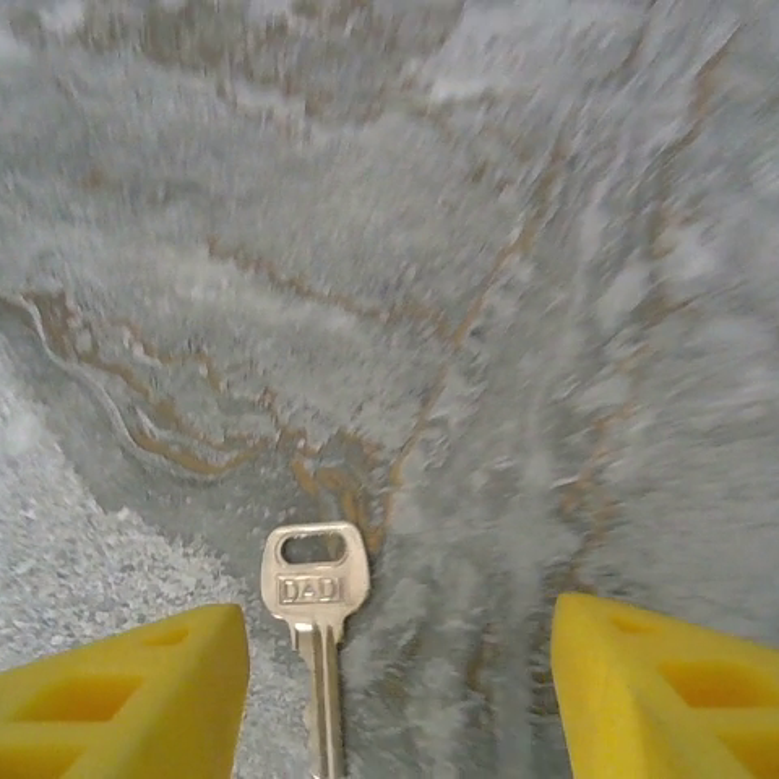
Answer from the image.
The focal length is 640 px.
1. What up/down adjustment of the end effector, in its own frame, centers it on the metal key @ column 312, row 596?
down: 27 mm
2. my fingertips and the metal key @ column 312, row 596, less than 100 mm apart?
yes
